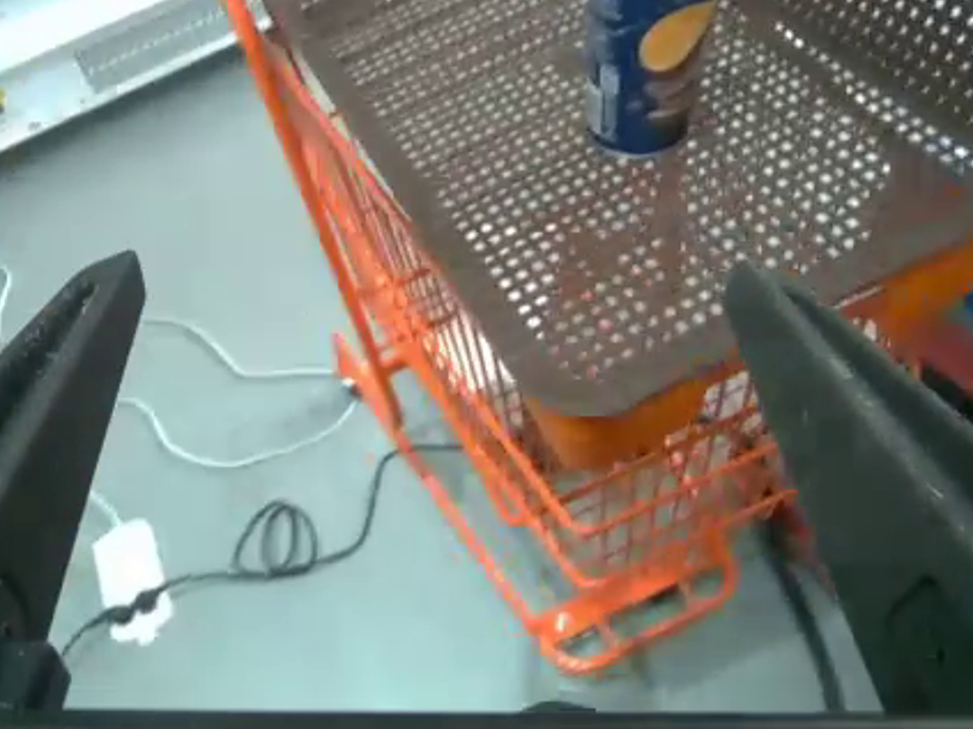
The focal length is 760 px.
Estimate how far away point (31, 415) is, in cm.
9.4
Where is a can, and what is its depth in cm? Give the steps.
Position in the image: (654, 21)
Opposite edges: (586, 24), (706, 29)
Apparent size = √((706 − 586)² + (29 − 24)²) = 120 px
Actual size ≈ 6.0 cm
Distance from the camera = focal length × actual size ÷ apparent size = 760 × 6.0 ÷ 120 = 38.0 cm
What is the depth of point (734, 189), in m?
0.452
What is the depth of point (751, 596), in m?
0.985
